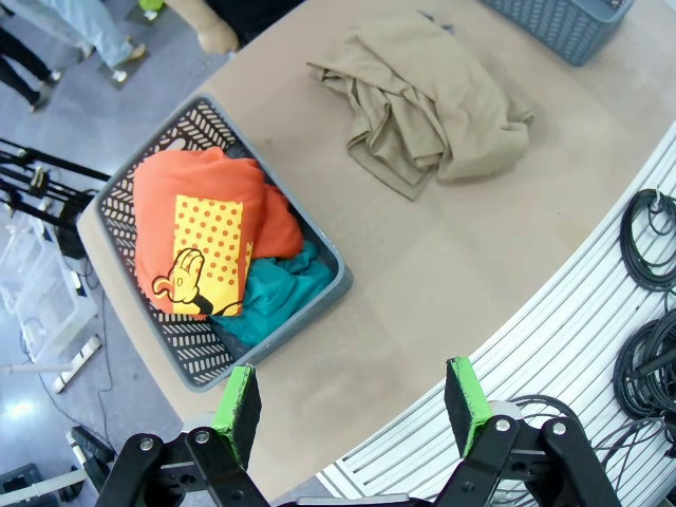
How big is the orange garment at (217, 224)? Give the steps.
Physical size ≈ 18.6 cm
Edge pixels: (215, 147), (221, 314)
Size in the image = sqrt((221 - 215)^2 + (314 - 147)^2) = 167 px
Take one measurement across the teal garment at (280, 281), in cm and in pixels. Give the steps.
Physical size ≈ 15.5 cm
Edge pixels: (225, 328), (317, 251)
Size in the image = sqrt((317 - 225)^2 + (328 - 251)^2) = 120 px
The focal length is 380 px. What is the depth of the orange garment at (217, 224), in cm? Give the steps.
Depth = focal length * physical size / size in the image = 380 * 18.6 / 167 = 42.3 cm
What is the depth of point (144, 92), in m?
1.734
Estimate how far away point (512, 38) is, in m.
0.490
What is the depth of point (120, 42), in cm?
160.3
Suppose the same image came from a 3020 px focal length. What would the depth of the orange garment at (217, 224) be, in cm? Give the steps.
Depth = focal length * physical size / size in the image = 3020 * 18.6 / 167 = 336.4 cm
